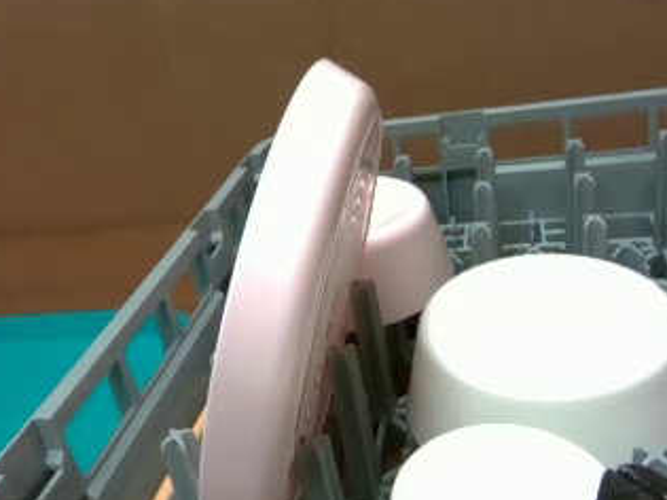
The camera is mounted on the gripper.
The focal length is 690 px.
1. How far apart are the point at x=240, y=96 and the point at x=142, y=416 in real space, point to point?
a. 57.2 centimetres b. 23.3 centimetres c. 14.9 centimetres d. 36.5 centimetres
d
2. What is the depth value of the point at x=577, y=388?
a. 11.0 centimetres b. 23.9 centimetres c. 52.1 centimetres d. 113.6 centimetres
b
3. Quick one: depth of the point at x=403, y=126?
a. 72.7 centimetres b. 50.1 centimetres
b
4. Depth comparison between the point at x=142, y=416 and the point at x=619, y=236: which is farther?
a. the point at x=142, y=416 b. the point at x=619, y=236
b
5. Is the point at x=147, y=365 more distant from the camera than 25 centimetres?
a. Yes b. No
a
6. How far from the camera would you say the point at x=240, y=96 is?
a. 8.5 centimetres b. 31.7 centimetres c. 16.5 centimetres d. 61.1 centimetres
d
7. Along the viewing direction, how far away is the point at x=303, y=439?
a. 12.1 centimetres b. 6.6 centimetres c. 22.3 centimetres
c
